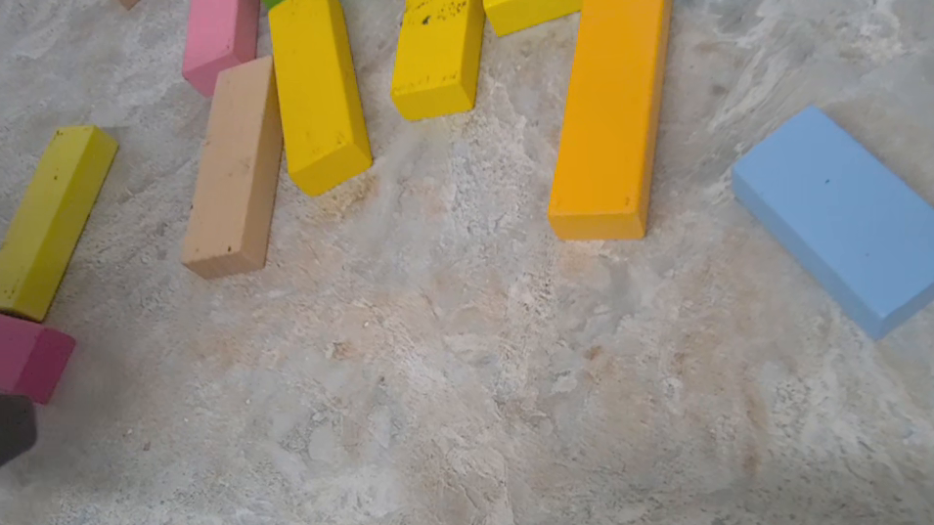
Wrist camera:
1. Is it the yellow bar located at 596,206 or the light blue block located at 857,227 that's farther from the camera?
the yellow bar
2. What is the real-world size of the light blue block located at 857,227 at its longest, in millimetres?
62 mm
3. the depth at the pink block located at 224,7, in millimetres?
310 mm
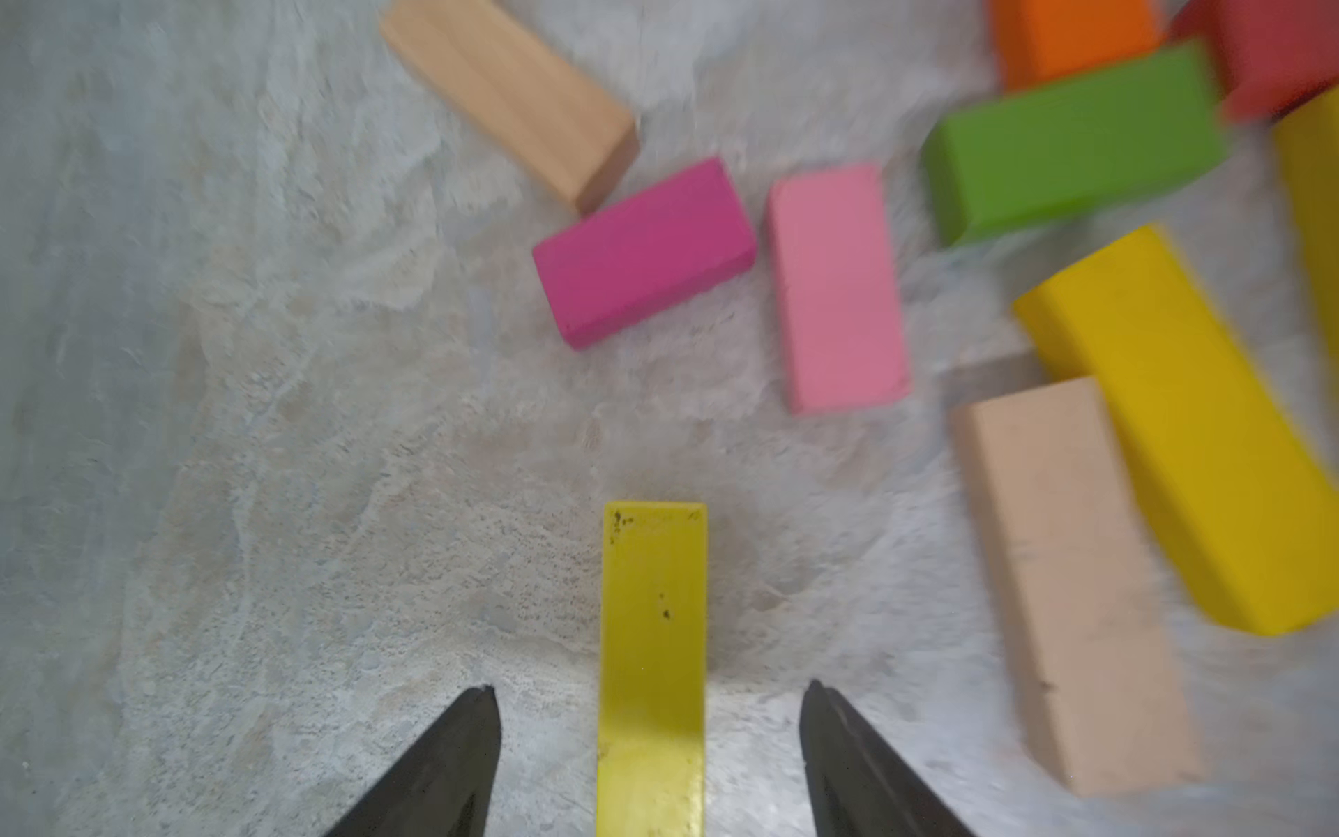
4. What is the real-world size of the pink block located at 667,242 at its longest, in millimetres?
58 mm
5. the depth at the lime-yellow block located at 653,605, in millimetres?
121 mm
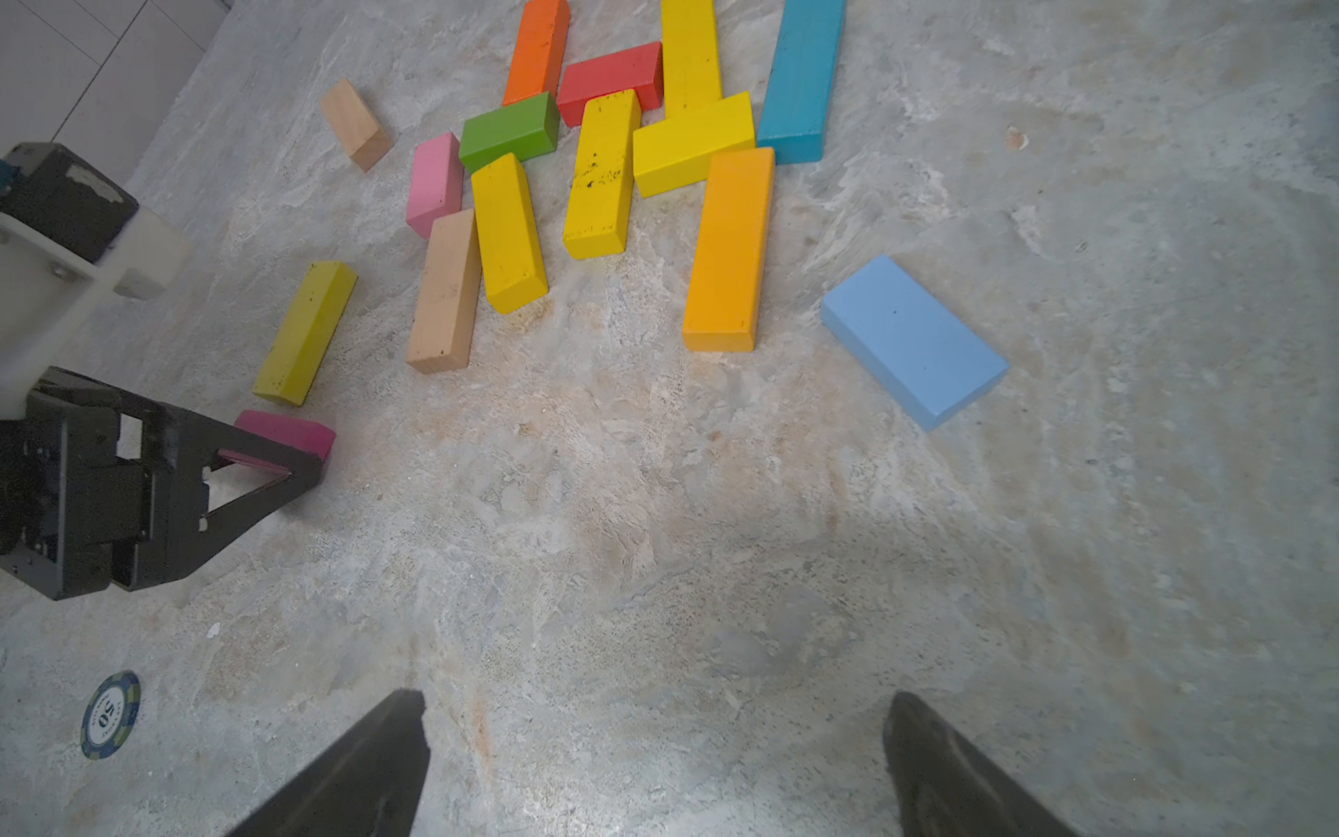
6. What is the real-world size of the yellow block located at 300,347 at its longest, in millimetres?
91 mm
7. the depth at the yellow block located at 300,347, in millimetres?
287 mm
